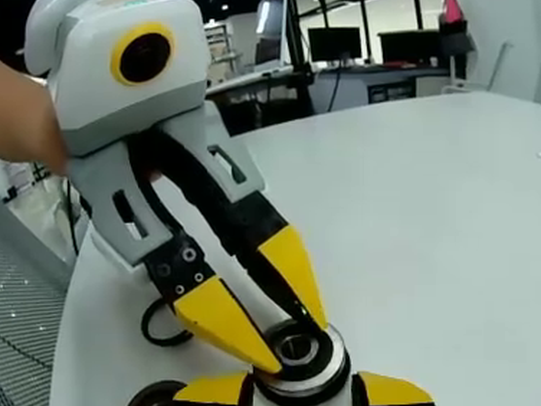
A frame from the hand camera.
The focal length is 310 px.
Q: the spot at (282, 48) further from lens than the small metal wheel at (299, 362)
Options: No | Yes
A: Yes
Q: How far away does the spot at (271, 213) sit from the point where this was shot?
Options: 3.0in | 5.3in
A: 5.3in
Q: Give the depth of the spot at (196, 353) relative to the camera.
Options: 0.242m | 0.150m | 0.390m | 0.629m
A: 0.150m
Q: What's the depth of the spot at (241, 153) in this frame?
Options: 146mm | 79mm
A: 146mm
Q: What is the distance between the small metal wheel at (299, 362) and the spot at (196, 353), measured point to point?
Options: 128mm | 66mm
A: 66mm
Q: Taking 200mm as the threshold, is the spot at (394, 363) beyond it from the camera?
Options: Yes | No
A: No
